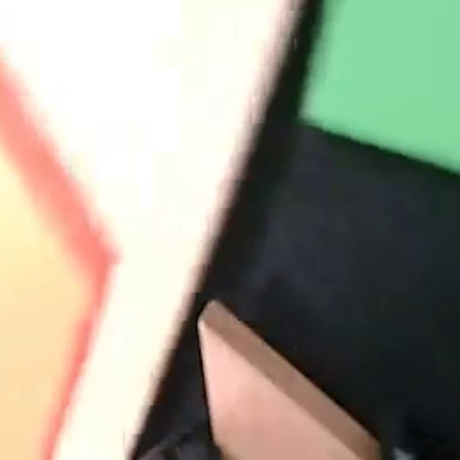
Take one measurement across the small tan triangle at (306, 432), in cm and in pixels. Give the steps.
Physical size ≈ 2.3 cm
Opposite edges: (217, 445), (360, 425)
Size in pixels = √((360 − 217)² + (445 − 425)²) = 144 px
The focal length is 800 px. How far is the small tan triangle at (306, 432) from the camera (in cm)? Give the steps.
Depth = focal length × physical size / size in pixels = 800 × 2.3 / 144 = 12.8 cm
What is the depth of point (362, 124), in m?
0.099
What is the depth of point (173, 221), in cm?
10.9
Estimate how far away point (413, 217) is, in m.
0.116
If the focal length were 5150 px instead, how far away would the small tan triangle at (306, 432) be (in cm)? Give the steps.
Depth = focal length × physical size / size in pixels = 5150 × 2.3 / 144 = 82.3 cm
